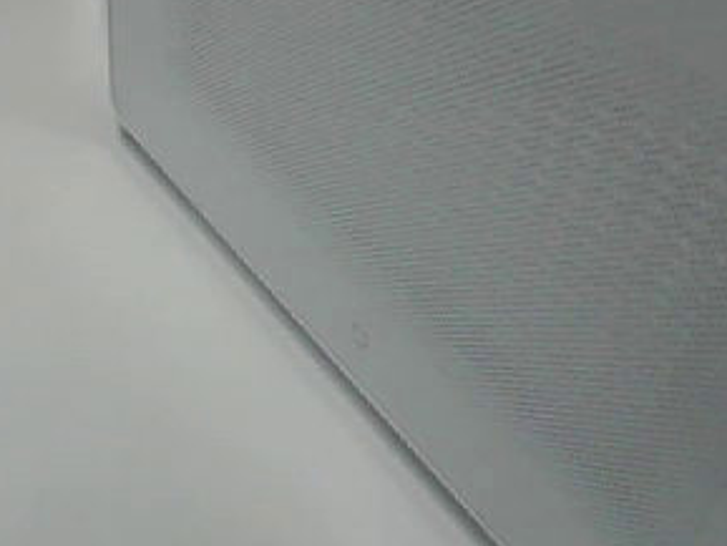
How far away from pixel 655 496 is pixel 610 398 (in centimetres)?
2.8

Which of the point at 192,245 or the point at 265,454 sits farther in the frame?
the point at 192,245

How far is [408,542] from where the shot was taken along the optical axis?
0.421 meters

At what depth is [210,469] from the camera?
432 millimetres

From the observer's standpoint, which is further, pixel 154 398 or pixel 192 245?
pixel 192 245

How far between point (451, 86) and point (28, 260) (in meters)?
0.225

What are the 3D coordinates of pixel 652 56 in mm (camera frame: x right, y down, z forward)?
(62, -47, 277)

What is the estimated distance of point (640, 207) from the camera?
0.298 meters

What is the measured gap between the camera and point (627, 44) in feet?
0.923

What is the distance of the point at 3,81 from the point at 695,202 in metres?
0.376

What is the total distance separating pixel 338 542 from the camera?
0.418 metres

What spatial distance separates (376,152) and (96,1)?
0.288 m

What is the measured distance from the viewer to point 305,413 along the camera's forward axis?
453 mm

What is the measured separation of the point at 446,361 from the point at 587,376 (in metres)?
0.067

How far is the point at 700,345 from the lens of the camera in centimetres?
30.0

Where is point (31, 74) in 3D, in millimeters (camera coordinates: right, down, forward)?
(-155, -93, 570)

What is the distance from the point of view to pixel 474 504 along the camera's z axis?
1.391 feet

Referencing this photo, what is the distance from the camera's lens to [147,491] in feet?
1.390

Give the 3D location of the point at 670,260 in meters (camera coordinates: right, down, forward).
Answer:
(0.071, -0.003, 0.297)

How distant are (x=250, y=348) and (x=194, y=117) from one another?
9.2cm
